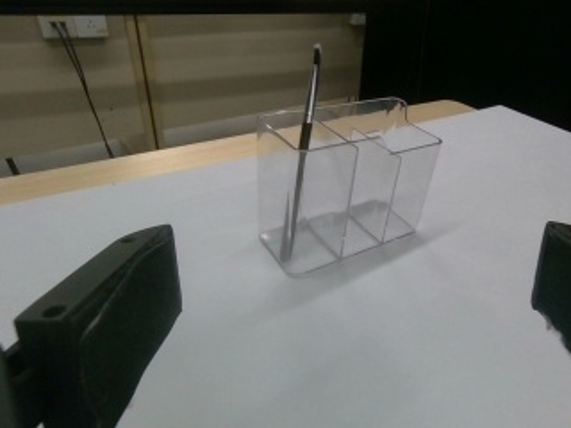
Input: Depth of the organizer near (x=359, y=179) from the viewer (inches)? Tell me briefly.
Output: Measured from the camera, the organizer near (x=359, y=179) is 10.1 in away.
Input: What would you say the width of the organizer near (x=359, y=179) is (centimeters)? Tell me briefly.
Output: The physical width of the organizer near (x=359, y=179) comes out to 13.3 cm.
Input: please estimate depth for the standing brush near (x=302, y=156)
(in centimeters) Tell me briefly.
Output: From the viewpoint of this photo, the standing brush near (x=302, y=156) is 22.2 cm away.
